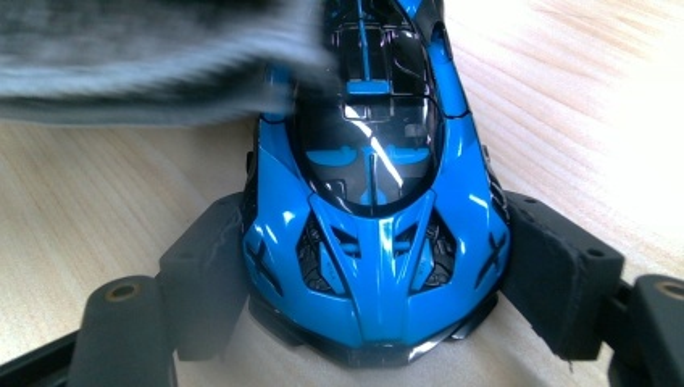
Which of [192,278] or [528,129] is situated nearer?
[192,278]

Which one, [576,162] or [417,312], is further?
[576,162]

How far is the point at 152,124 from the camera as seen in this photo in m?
0.131

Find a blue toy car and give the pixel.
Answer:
[375, 226]

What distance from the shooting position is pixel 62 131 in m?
0.131

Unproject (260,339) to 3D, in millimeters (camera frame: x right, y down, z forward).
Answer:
(-22, 39, 94)

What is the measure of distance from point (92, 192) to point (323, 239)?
0.092m

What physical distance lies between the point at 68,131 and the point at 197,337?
112 millimetres

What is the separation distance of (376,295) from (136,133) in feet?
0.367

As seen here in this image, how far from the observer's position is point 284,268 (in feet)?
0.241

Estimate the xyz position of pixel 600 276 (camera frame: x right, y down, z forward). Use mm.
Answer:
(46, 15, 62)

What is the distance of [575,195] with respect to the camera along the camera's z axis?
0.115 meters

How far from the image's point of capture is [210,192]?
0.118 meters

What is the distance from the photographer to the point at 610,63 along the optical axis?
0.147 metres

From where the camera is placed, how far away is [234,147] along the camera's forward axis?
0.417 ft

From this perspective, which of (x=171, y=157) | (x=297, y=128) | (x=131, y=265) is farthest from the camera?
(x=171, y=157)

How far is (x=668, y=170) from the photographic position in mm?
120

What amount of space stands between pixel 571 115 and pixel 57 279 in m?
0.184
